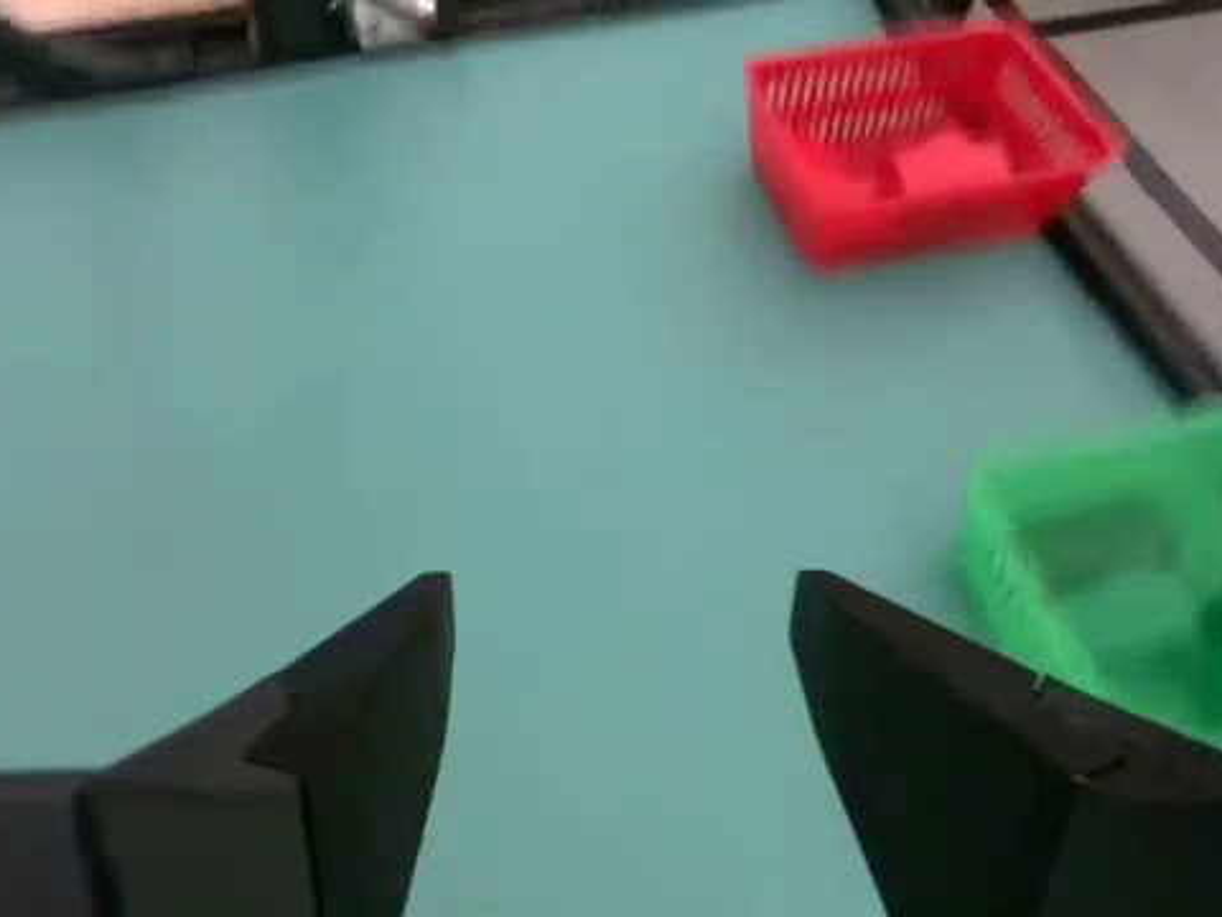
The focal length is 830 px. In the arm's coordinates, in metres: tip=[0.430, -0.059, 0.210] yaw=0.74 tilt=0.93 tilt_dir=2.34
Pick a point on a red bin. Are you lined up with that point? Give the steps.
Red bin: pixel (933, 141)
Where the gripper would land if lowered vertically: (602, 841)
Gap right in the image ≈ 0.173 m
Gap up in the image ≈ 0.308 m
Image right, in the arm's axes = (cos(yaw), sin(yaw)) = (cos(0.74), sin(0.74)) = (0.738, 0.674)
Image up, in the arm's axes = (-sin(yaw), cos(yaw)) = (-0.674, 0.738)
Move = gap right × image right + gap up × image up = 0.173 × (0.738, 0.674) + 0.308 × (-0.674, 0.738) = (-0.080, 0.344) m
Target = tip + move = (0.430, -0.059) + (-0.080, 0.344) = (0.350, 0.285) m
Length of the move = √((-0.080)² + 0.344²) = 0.353 m
Lined up (within 0.02 m)? 0.353 ≥ 0.02, so no
